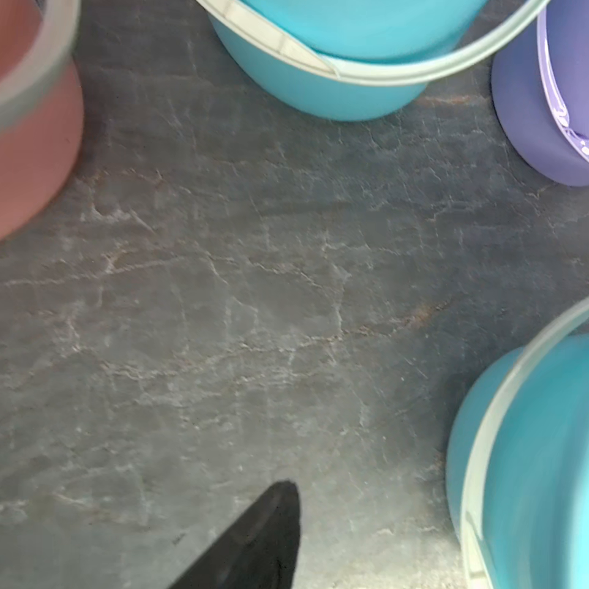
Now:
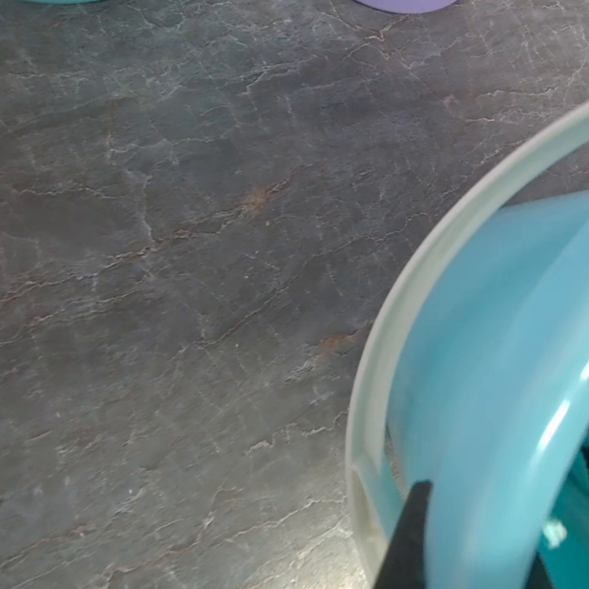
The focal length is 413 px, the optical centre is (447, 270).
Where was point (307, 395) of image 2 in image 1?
[426, 495]
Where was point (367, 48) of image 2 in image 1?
[526, 203]
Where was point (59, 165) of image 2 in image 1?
[285, 248]
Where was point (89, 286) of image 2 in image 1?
[286, 359]
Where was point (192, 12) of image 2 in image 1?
[407, 141]
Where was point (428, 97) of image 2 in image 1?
[562, 255]
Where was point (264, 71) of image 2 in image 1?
[448, 204]
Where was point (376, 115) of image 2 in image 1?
[522, 262]
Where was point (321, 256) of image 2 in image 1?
[460, 374]
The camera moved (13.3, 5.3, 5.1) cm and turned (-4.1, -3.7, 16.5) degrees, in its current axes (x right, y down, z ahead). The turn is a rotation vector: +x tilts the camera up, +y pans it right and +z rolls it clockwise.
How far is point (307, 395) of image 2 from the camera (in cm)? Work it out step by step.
Match in image 1: (426, 495)
Lens distortion: small, but non-square pixels can throw off triangulation
Depth by eye: about 25.6 cm
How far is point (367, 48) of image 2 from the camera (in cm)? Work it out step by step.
Match in image 1: (526, 203)
Lens distortion: small, but non-square pixels can throw off triangulation
Depth by eye: about 31.2 cm
